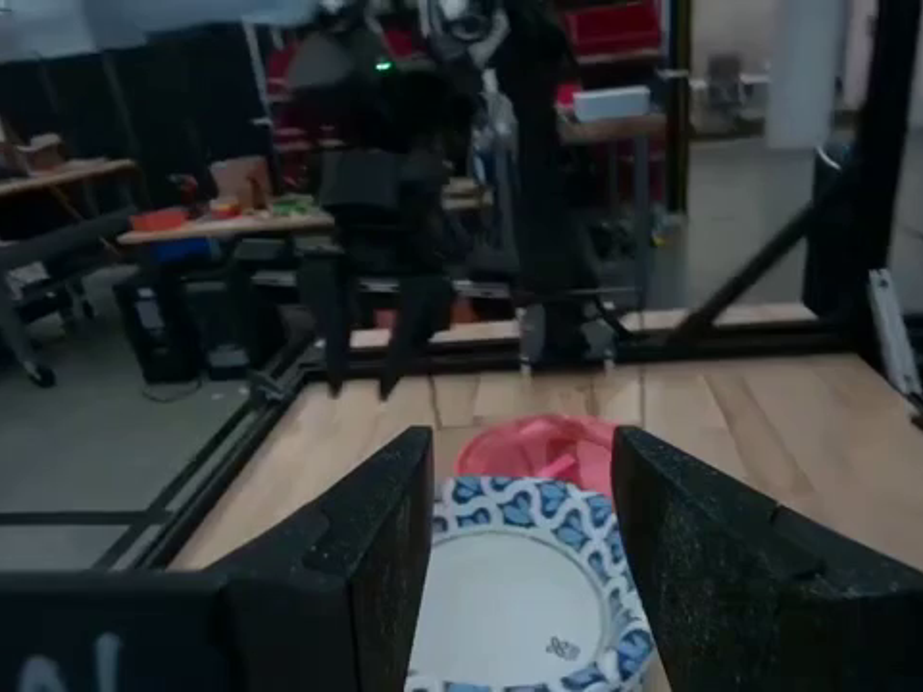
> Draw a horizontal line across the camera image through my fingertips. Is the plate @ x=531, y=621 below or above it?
The plate @ x=531, y=621 appears below the fingertips in the camera image.
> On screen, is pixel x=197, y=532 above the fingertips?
No.
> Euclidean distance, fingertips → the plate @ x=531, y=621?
Close to 29.8 cm.
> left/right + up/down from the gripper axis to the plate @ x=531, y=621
Move the gripper 2.1 cm right and 22.3 cm down.
